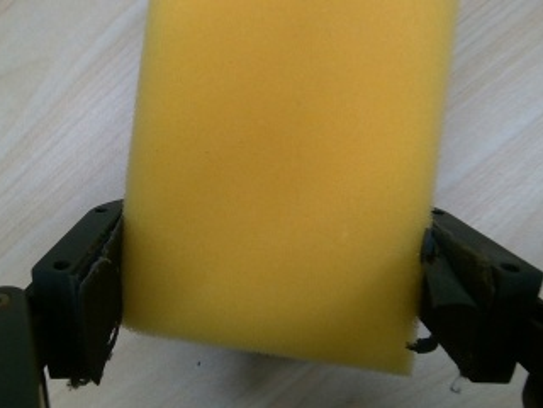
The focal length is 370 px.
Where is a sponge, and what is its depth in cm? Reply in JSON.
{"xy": [292, 87], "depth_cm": 8.0}
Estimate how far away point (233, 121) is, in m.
0.081
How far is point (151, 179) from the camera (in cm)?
8.4
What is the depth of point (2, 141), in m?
0.148
